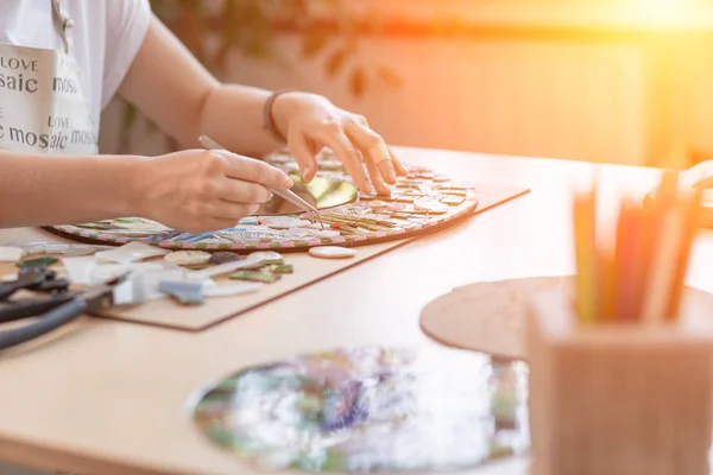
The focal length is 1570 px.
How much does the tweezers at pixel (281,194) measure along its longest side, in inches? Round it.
6

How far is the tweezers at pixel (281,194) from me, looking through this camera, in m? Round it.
1.49

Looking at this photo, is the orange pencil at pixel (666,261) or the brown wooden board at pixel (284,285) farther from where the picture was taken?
brown wooden board

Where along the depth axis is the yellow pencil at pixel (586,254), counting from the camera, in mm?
974

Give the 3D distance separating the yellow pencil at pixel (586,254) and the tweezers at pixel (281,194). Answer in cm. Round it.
56

